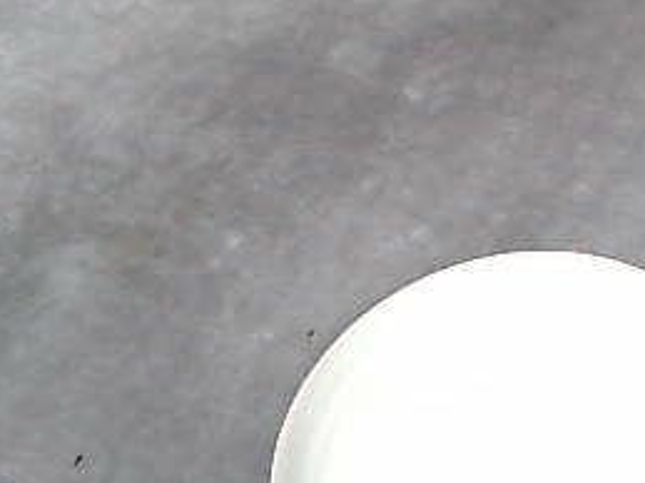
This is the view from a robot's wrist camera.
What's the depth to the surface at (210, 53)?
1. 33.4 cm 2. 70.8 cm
2.

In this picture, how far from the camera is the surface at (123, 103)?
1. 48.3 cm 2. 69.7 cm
2.

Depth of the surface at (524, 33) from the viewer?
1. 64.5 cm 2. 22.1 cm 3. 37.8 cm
1.

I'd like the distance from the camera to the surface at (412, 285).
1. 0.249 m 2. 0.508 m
2.

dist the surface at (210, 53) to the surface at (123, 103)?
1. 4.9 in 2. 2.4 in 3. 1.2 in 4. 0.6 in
2.

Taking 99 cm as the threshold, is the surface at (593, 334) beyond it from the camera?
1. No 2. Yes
1.

